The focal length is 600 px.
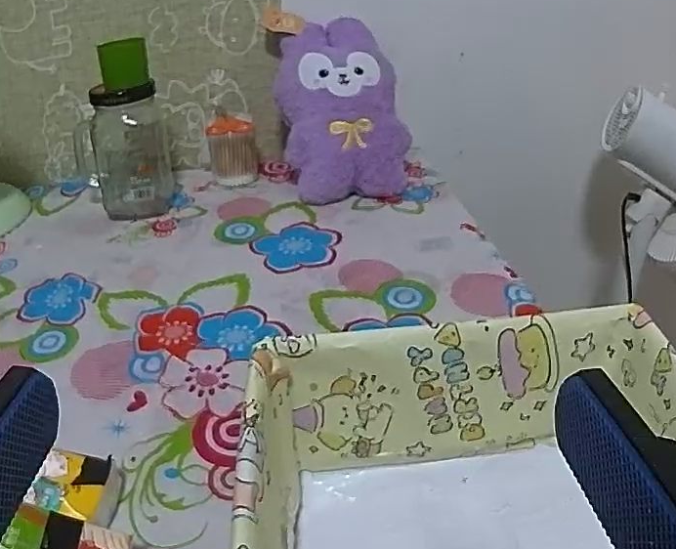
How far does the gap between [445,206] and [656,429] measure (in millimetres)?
405

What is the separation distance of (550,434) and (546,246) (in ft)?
2.11

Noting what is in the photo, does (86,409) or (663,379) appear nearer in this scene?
(663,379)

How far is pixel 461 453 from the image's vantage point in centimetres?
30.8

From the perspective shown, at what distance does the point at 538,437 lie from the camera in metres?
0.31

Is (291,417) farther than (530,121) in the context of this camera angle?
No

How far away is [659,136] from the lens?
0.64 metres

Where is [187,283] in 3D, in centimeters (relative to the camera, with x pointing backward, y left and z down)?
(-50.5, 12.8, 0.9)

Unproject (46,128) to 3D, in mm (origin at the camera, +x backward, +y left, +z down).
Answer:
(-687, 371, -179)

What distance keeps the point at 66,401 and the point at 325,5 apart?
53.7 cm

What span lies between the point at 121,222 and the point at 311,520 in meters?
0.43

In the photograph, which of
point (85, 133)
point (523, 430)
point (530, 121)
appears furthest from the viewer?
point (530, 121)

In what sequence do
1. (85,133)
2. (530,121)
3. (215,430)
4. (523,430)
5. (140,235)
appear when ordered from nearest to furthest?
(523,430), (215,430), (140,235), (85,133), (530,121)

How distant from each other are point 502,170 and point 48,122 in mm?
619

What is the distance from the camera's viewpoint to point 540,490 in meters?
0.29

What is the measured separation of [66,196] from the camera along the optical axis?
68.1 centimetres

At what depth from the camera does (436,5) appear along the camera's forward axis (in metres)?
0.69

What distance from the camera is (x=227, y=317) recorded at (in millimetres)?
459

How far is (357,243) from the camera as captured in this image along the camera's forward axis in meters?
0.56

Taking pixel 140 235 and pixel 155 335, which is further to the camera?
pixel 140 235

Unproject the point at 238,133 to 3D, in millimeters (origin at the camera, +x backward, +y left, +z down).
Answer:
(-642, 109, -154)

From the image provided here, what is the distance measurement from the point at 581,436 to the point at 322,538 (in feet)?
0.68

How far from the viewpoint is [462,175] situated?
816mm
